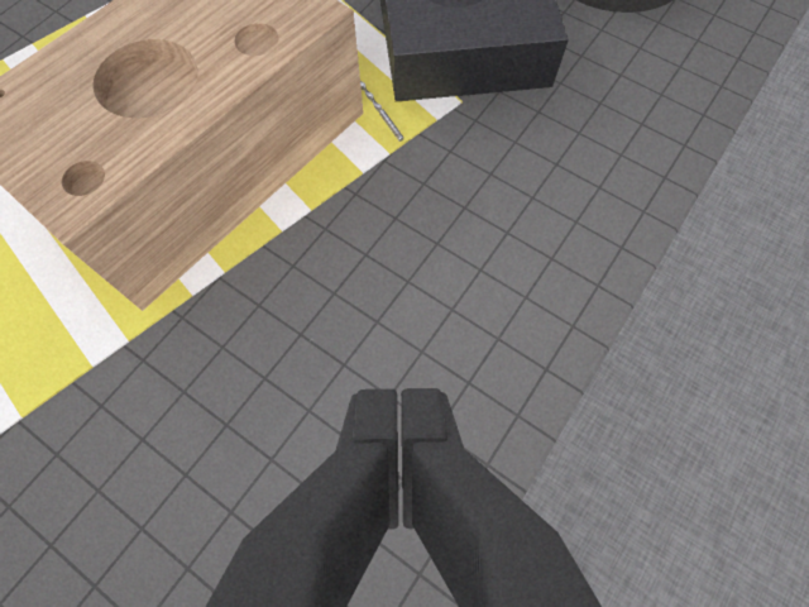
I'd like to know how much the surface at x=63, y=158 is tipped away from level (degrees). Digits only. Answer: 0
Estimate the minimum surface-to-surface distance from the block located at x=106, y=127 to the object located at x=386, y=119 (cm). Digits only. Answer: 0.7
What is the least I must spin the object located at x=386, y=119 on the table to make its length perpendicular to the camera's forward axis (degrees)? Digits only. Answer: 59
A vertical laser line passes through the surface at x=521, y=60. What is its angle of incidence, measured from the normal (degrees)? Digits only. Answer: 90
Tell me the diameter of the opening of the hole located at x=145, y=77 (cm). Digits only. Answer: 4.5
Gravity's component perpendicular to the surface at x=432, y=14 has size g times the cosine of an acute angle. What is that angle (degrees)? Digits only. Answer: 0
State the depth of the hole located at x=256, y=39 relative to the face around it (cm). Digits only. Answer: 0.4
